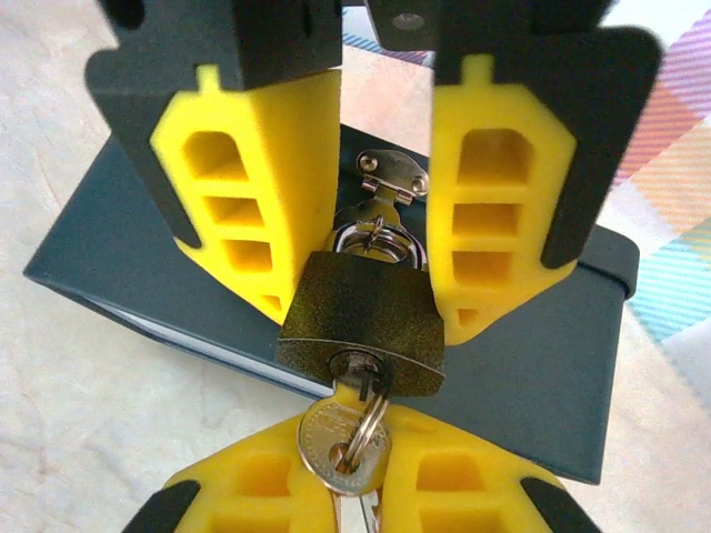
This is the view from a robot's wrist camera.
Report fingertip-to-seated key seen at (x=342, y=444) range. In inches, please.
0.7 inches
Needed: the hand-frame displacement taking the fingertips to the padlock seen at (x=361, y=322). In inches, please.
Right by 0.0 inches, up by 1.0 inches, forward by 0.2 inches
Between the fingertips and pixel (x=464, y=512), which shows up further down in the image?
Pixel (x=464, y=512)
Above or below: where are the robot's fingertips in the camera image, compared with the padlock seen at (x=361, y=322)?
Below
